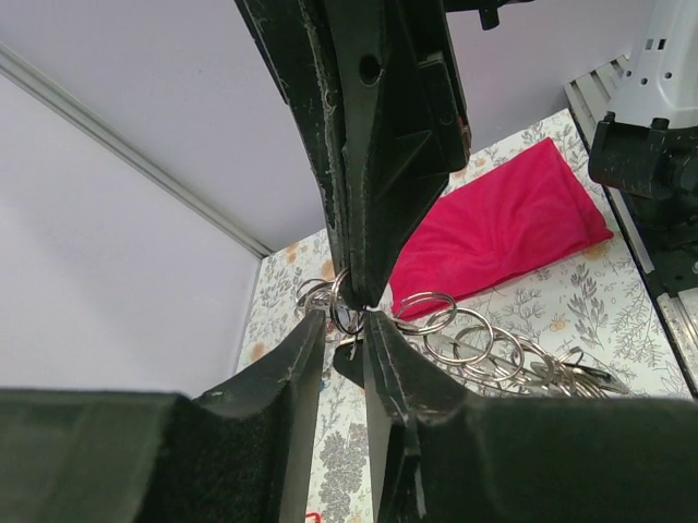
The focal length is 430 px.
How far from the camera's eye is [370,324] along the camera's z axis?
12.7cm

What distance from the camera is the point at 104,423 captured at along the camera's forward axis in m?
0.03

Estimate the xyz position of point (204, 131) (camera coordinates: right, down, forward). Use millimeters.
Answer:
(-283, -262, 812)

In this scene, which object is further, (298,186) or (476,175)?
(298,186)

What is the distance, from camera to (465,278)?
592 mm

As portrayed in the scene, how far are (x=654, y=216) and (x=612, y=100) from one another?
0.459ft

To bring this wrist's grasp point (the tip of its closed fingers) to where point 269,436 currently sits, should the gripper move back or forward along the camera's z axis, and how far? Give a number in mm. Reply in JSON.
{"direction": "back", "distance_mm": 97}

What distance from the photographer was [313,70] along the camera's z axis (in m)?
0.15

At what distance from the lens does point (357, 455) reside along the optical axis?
0.57 m

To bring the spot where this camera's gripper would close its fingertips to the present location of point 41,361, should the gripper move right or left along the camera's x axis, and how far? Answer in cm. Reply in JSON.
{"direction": "left", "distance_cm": 45.2}

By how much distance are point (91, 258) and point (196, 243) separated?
23.1 cm

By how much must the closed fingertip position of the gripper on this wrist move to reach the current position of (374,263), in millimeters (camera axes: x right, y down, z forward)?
(12, -20, 0)

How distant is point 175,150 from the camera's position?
2.797 feet

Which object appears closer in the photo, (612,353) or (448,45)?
(448,45)

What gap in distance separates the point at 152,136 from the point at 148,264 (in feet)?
0.82

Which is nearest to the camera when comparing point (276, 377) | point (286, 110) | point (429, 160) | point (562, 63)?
point (276, 377)

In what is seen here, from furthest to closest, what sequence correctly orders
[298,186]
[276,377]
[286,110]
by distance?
[298,186], [286,110], [276,377]

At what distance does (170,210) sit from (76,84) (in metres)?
0.28

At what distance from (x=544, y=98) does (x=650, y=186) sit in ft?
1.31

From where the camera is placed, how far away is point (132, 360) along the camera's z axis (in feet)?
2.38

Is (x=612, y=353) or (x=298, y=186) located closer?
(x=612, y=353)

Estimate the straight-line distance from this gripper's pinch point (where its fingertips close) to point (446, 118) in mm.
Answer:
94

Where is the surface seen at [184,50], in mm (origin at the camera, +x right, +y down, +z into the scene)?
(-276, -359, 695)

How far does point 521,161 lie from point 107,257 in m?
0.72

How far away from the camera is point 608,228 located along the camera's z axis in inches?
20.26

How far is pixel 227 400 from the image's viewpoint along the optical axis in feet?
0.23

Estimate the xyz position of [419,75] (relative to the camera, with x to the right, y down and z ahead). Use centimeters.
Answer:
(2.6, -7.3, 16.0)
